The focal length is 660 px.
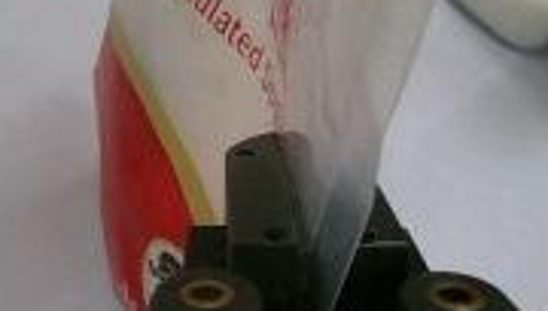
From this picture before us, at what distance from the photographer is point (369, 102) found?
71 millimetres

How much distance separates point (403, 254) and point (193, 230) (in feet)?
0.106

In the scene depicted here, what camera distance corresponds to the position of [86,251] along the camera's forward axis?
0.183m

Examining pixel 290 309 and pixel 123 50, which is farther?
pixel 123 50

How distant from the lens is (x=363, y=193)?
0.076 m

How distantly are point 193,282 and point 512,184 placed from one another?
210 mm

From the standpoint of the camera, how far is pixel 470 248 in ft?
0.778

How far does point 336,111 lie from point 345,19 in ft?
0.036

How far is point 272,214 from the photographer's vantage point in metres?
0.089

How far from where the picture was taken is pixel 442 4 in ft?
0.996

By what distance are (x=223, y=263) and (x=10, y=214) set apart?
0.365 feet

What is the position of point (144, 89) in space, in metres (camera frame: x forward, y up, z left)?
(0.141, 0.014, 0.028)

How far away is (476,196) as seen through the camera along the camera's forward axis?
25.1cm

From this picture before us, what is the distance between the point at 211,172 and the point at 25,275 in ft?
0.248

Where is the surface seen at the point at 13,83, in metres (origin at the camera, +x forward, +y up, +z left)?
(0.202, 0.022, 0.082)

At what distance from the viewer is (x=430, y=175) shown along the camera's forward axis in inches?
9.78

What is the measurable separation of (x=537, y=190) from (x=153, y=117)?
0.590 feet

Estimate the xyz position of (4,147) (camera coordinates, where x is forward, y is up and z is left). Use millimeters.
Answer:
(190, 2, 80)

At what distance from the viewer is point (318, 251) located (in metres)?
0.086
